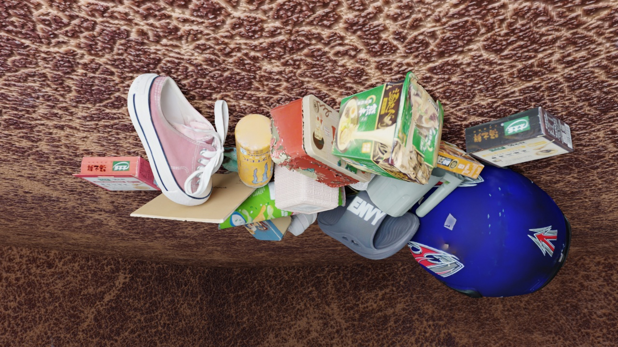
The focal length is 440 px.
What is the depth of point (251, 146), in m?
0.650
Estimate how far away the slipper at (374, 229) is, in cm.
84.5
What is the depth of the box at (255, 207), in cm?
89.9
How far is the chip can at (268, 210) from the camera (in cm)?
81.0
